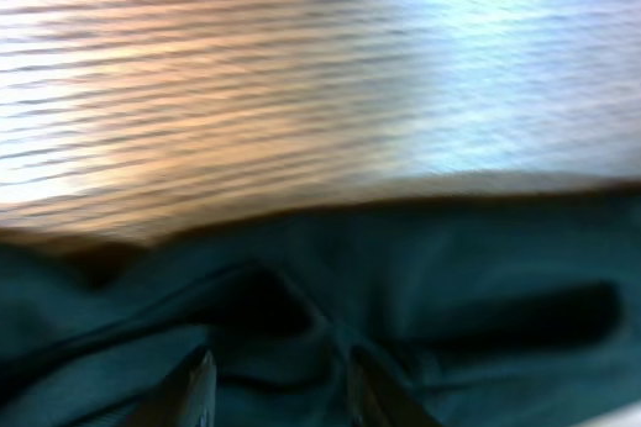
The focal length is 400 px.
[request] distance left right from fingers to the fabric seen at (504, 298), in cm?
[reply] 9 centimetres to the right.
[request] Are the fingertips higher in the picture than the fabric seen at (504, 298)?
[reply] No.
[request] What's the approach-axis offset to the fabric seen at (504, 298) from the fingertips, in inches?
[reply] 2 inches.
